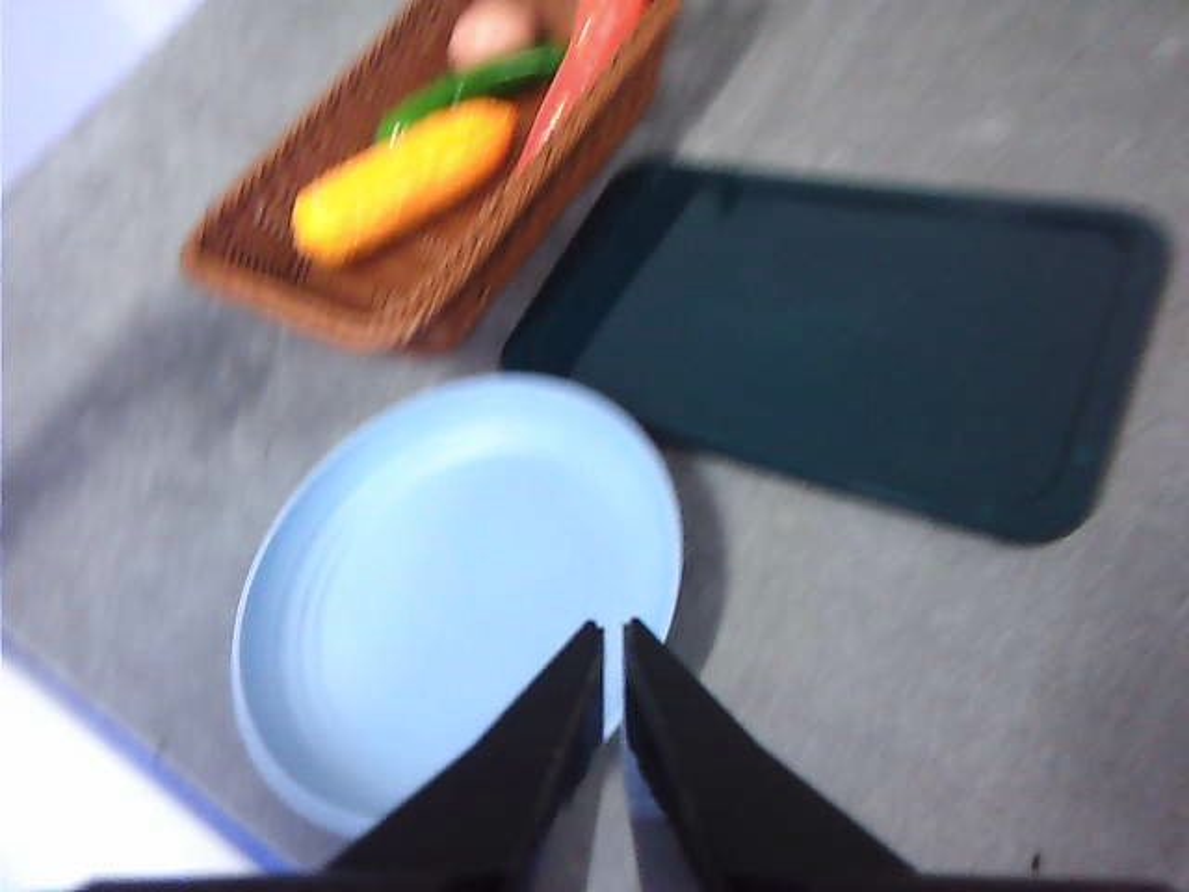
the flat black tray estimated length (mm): 267
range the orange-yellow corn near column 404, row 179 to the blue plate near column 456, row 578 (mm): 221
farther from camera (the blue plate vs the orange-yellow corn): orange-yellow corn
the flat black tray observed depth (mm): 355
